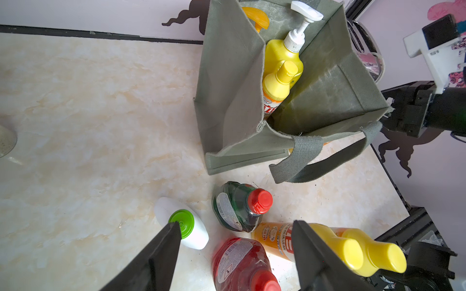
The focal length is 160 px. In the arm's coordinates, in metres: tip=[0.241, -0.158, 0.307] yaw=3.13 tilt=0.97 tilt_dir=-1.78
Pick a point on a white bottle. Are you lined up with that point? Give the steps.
White bottle: at (190, 222)
Where the gripper would land if it went straight down: (204, 230)
Gap right in the image ≈ -0.022 m
Gap up in the image ≈ 0.007 m
Image right, in the arm's axes = (cos(yaw), sin(yaw)) = (cos(3.13), sin(3.13)) = (-1.000, 0.012)
Image up, in the arm's axes = (-sin(yaw), cos(yaw)) = (-0.012, -1.000)
Move = gap right × image right + gap up × image up = -0.022 × (-1.000, 0.012) + 0.007 × (-0.012, -1.000) = (0.022, -0.007) m
New position = tip + move = (0.241, -0.158) + (0.022, -0.007) = (0.263, -0.165) m
Length of the move = √(0.022² + (-0.007)²) = 0.023 m
Lined up (within 0.02 m)? 0.023 ≥ 0.02, so no
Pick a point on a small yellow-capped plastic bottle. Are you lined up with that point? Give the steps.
Small yellow-capped plastic bottle: at (384, 256)
Where the gripper would land if it went straight down: (204, 230)
Gap right in the image ≈ 0.206 m
Gap up in the image ≈ -0.027 m
Image right, in the arm's axes = (cos(yaw), sin(yaw)) = (cos(3.13), sin(3.13)) = (-1.000, 0.012)
Image up, in the arm's axes = (-sin(yaw), cos(yaw)) = (-0.012, -1.000)
Move = gap right × image right + gap up × image up = 0.206 × (-1.000, 0.012) + (-0.027) × (-0.012, -1.000) = (-0.206, 0.029) m
New position = tip + move = (0.241, -0.158) + (-0.206, 0.029) = (0.035, -0.129) m
Length of the move = √((-0.206)² + 0.029²) = 0.208 m
Lined up (within 0.02 m)? 0.208 ≥ 0.02, so no
